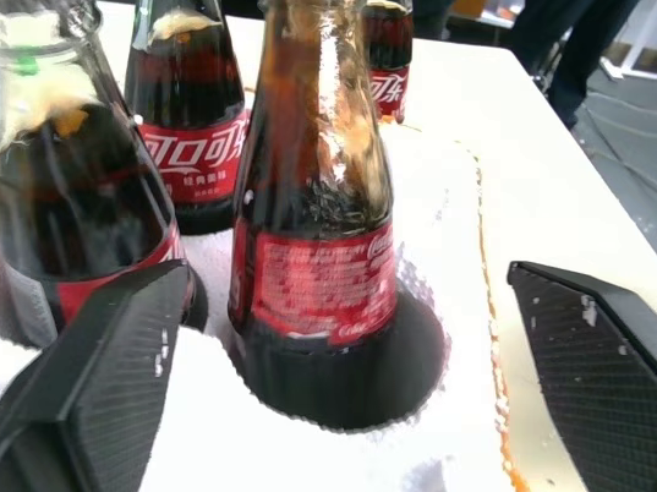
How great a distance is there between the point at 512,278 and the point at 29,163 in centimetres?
11.5

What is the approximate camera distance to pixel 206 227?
0.209 meters

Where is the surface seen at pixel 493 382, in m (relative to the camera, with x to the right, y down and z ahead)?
(0.047, 0.039, 0.139)

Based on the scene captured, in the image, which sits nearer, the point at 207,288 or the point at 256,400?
the point at 256,400

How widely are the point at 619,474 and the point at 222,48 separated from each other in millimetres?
181

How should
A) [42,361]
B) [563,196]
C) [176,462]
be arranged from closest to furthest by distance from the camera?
[42,361]
[176,462]
[563,196]

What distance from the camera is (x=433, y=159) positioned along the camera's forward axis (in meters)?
0.218

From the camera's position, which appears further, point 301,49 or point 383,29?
point 383,29

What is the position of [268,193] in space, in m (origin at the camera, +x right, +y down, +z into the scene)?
(-0.015, -0.013, 0.123)

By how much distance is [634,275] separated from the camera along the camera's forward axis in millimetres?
339

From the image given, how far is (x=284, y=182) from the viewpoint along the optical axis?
121 millimetres

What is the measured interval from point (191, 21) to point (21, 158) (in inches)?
3.62

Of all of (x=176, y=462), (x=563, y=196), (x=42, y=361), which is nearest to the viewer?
(x=42, y=361)

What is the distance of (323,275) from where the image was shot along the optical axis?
12.4 cm

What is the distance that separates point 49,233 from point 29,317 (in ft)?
0.090

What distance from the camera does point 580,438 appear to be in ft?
0.266

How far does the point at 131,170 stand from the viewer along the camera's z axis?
0.126 metres

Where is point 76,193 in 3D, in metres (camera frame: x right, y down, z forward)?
(-0.063, -0.013, 0.117)

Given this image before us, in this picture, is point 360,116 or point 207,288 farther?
point 207,288

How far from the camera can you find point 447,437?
0.127 m

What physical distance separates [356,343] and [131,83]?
0.132 metres

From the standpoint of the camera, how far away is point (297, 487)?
113mm

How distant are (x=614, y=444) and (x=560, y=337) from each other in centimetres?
1.9
